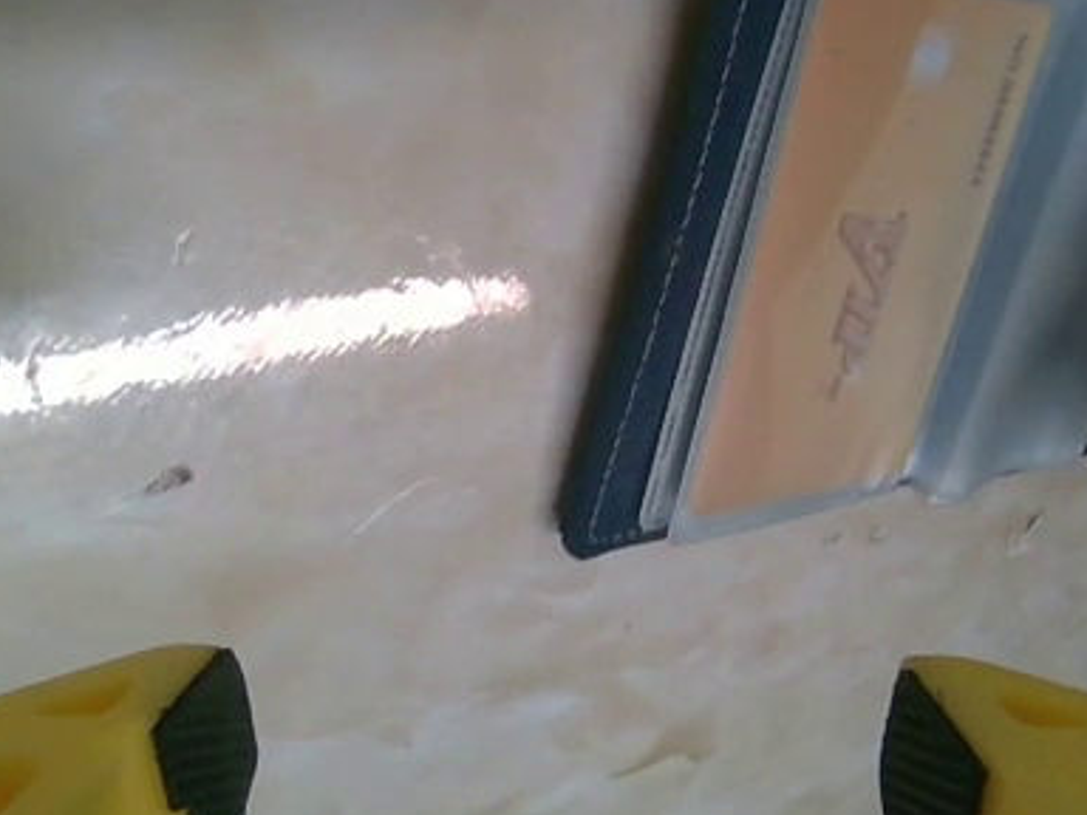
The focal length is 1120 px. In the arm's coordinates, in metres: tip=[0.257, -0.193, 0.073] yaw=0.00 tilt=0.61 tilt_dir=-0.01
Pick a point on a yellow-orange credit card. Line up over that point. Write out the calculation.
Yellow-orange credit card: at (910, 83)
Where the gripper would land: (283, 393)
Offset right in the picture ≈ 0.096 m
Offset up in the picture ≈ 0.027 m
Picture right, in the arm's axes = (cos(yaw), sin(yaw)) = (cos(0.00), sin(0.00)) = (1.000, 0.000)
Picture up, in the arm's axes = (-sin(yaw), cos(yaw)) = (0.000, 1.000)
Move = offset right * picture right + offset up * picture up = 0.096 * (1.000, 0.000) + 0.027 * (0.000, 1.000) = (0.096, 0.027) m
Target = tip + move = (0.257, -0.193) + (0.096, 0.027) = (0.353, -0.166) m
Length of the move = sqrt(0.096^2 + 0.027^2) = 0.100 m
Lined up before moving (within 0.02 m)? 0.100 >= 0.02, so no
